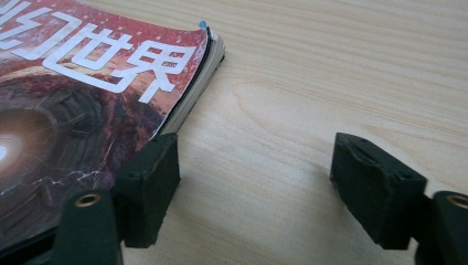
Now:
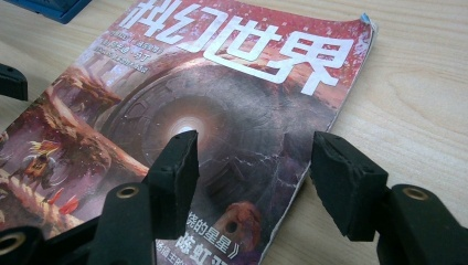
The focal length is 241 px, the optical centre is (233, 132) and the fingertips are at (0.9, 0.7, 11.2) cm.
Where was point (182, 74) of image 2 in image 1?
[10, 84]
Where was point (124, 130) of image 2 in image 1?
out of view
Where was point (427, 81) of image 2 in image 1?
[266, 91]
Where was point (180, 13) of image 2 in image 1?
[25, 16]
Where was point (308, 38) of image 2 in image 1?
[158, 46]
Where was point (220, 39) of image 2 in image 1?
[66, 46]
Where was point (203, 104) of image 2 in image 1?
[28, 118]
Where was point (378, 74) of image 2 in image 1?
[225, 85]
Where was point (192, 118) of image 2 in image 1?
[10, 136]
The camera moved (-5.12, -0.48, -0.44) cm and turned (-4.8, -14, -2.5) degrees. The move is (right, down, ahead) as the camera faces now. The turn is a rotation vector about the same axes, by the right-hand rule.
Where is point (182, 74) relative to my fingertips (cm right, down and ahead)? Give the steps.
Same point in image 1: (10, 84)
Lens distortion: small
Without the rotation = (10, 84) rotated by (4.8, 14, 2.5) degrees = (100, 65)
Parallax in x = 100 − 182 = -82 px
Pixels from centre = 100 − 233 = -133 px
Depth = (focal length × move right − pixels from centre × move ahead) / parallax = (241 × (-5.12) − (-133) × (-0.44)) / (-82) = (-1233.92 − 58.52) / (-82) = -1292.44 / (-82) = 15.8 cm
Right of the camera = (x − centre x) × depth / focal length = (182 − 233) × 15.8 / 241 = -3.3 cm
Down from the camera = (y − centre y) × depth / focal length = (74 − 132) × 15.8 / 241 = -3.8 cm
Offset = (right, down, depth) − fingertips = (-3.3, -3.8, 15.8) − (0.9, 0.7, 11.2) = (-4.2, -4.5, 4.6) cm
Between the fingers? no
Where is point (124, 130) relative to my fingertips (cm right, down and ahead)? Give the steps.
Same point in image 1: out of view, so can't triangulate
Estimated depth ≈ 14.1 cm
Right of the camera = (x − centre x) × depth / focal length = (124 − 233) × 14.1 / 241 = -6.4 cm
Down from the camera = (y − centre y) × depth / focal length = (130 − 132) × 14.1 / 241 = -0.1 cm
Offset = (right, down, depth) − fingertips = (-6.4, -0.1, 14.1) − (0.9, 0.7, 11.2) = (-7.3, -0.8, 2.9) cm
Between the fingers? no
